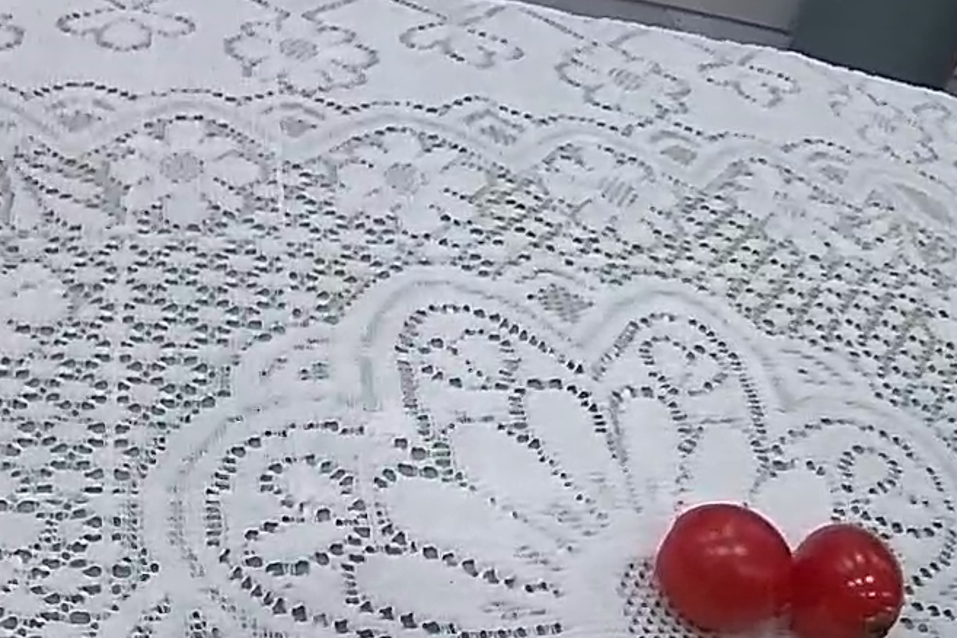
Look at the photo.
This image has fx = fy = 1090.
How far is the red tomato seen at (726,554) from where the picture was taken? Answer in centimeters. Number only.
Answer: 24.9
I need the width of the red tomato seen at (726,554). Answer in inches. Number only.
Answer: 1.3
